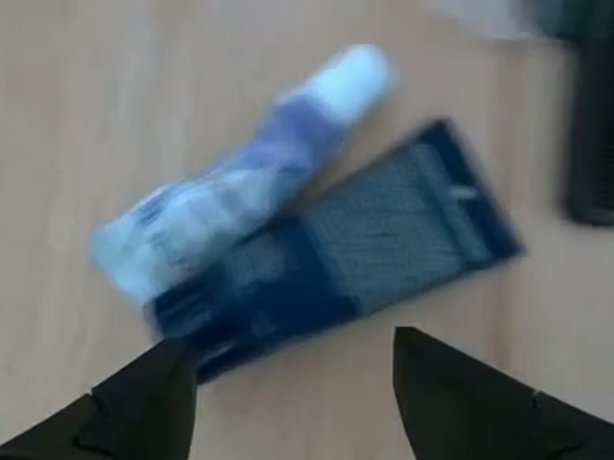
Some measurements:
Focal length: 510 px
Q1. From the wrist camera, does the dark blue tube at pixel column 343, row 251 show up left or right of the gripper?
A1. I'm going with right.

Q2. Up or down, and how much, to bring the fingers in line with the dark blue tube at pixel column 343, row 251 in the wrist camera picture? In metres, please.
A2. You need 0.011 m up.

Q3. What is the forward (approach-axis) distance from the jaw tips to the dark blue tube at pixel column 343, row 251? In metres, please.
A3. Something like 0.031 m.

